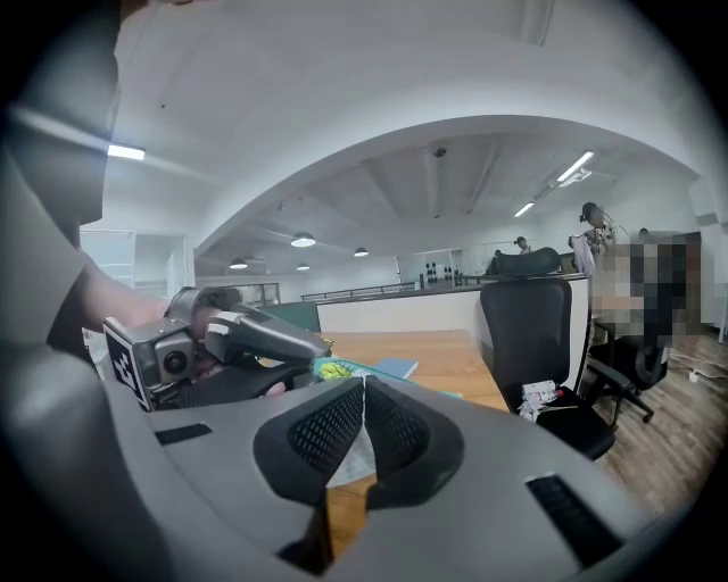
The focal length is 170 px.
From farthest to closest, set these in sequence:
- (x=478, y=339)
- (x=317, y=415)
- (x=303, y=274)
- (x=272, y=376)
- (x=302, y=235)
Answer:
1. (x=303, y=274)
2. (x=302, y=235)
3. (x=478, y=339)
4. (x=272, y=376)
5. (x=317, y=415)

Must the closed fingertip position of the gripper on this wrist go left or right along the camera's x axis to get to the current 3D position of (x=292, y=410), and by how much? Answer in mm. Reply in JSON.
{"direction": "left", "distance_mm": 24}

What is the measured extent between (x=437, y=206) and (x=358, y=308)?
4.94 meters

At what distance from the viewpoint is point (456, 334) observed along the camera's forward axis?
80.9 cm

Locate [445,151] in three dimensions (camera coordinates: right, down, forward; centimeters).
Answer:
(114.1, -203.4, 190.4)

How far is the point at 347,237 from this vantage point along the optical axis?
567.3 centimetres

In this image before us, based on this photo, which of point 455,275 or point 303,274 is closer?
point 455,275

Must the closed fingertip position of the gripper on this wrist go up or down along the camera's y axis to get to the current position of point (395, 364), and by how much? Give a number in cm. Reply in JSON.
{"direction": "down", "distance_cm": 20.2}

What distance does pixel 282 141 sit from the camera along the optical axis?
1.25 metres

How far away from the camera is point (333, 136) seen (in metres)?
1.10

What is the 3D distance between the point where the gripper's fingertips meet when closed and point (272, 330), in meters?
0.08

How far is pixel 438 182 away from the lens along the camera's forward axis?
3.45 meters

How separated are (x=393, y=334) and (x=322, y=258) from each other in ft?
18.29

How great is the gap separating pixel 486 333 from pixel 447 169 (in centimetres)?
374.8

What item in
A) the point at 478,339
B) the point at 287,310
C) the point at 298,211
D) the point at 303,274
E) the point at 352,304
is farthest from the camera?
the point at 303,274

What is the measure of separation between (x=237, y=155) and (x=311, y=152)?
1169mm

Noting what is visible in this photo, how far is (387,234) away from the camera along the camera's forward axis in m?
5.60

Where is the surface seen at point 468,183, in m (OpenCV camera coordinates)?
(2.501, -2.698, 3.393)

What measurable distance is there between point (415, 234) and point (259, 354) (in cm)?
587.4

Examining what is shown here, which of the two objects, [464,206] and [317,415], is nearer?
[317,415]

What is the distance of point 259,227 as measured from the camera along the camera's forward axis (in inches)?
149.47

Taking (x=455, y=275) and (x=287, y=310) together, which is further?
(x=455, y=275)

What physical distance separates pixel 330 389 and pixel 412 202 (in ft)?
17.01

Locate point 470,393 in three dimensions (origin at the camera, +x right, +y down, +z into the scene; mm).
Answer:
(276, 261, 374)

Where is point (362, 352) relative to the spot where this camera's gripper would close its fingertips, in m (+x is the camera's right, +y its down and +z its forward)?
(-0.006, 0.216, 0.660)

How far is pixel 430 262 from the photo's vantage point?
563.8cm

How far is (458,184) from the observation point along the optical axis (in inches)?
137.20
